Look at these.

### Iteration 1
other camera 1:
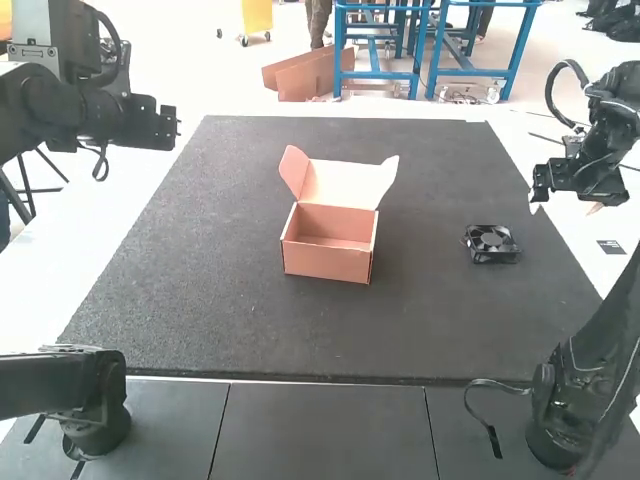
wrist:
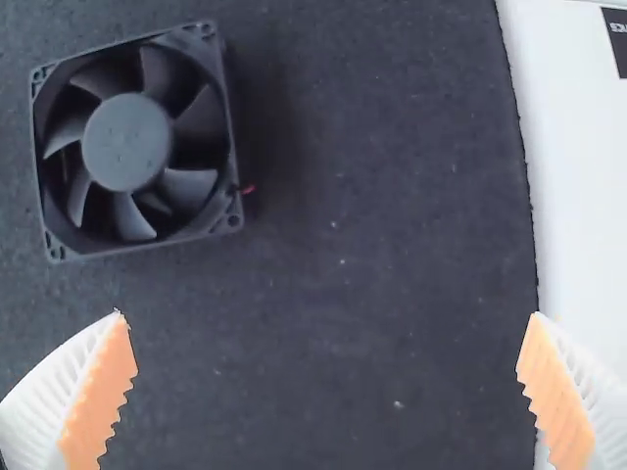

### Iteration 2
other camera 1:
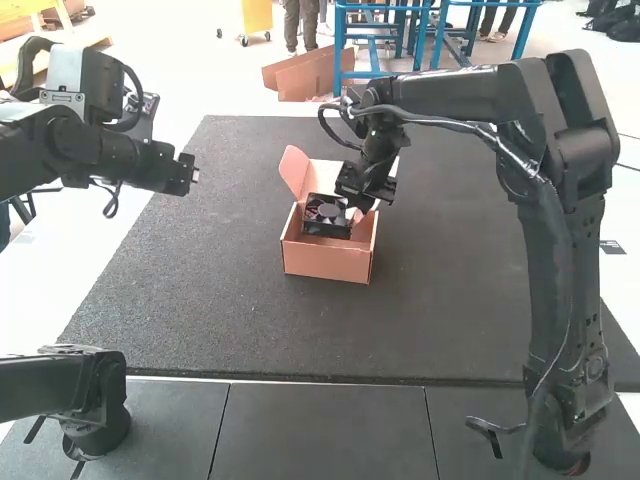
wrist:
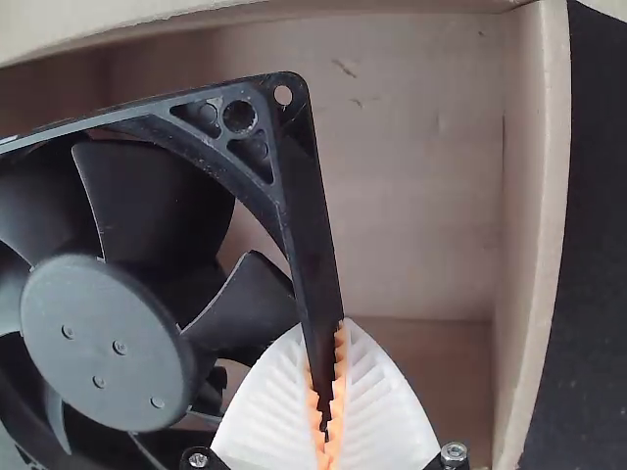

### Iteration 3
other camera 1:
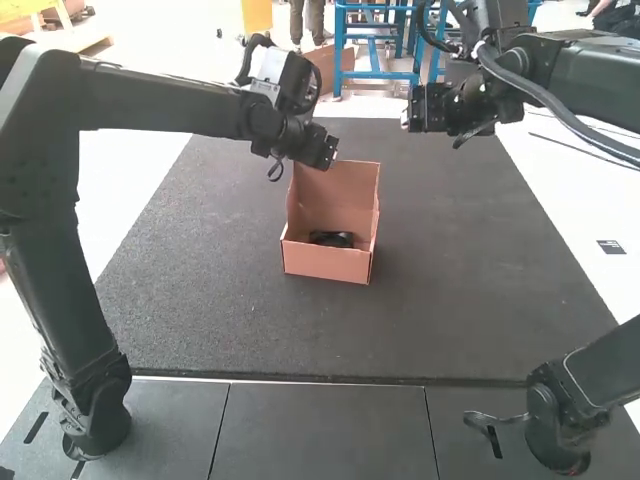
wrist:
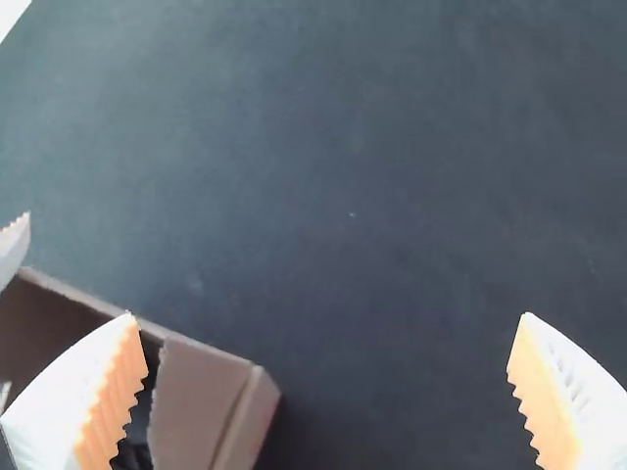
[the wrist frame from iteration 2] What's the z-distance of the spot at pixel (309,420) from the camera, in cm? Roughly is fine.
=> 11cm
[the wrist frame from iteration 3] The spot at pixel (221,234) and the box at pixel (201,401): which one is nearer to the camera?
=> The box at pixel (201,401)
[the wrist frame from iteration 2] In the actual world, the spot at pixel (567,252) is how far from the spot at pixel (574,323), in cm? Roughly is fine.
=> 3cm
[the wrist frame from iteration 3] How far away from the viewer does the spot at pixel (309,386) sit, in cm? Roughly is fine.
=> 40cm
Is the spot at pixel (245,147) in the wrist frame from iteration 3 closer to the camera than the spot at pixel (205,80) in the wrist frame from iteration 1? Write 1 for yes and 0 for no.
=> 0
